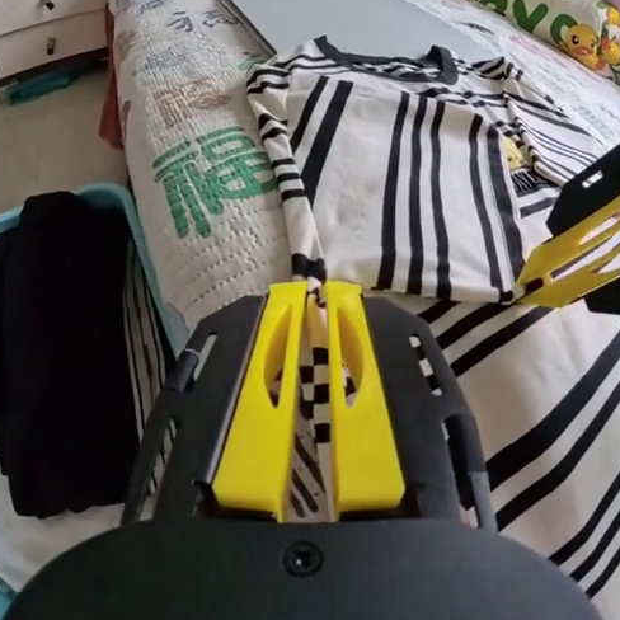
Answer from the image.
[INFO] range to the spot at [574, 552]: 15.3 centimetres.
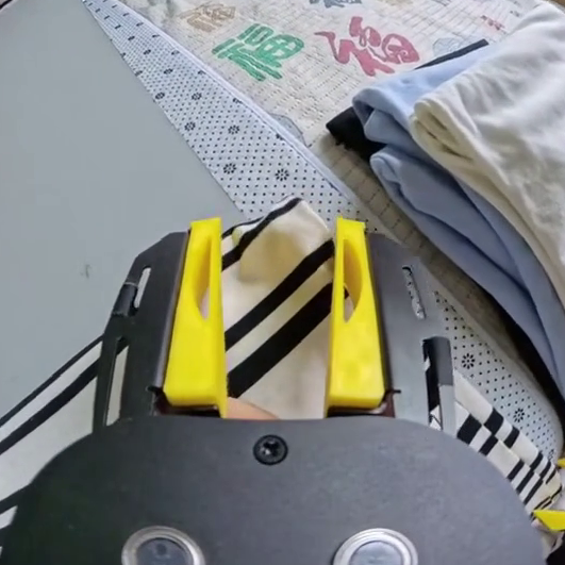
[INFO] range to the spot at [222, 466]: 5.2 centimetres.
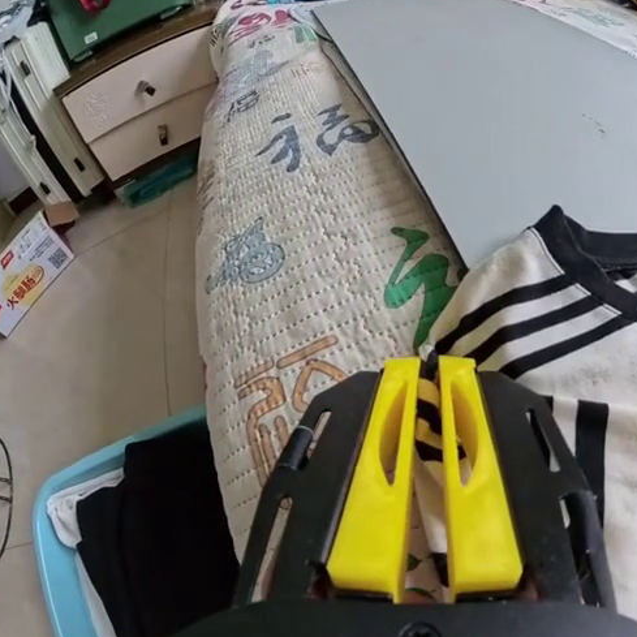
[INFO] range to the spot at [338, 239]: 28.3 centimetres.
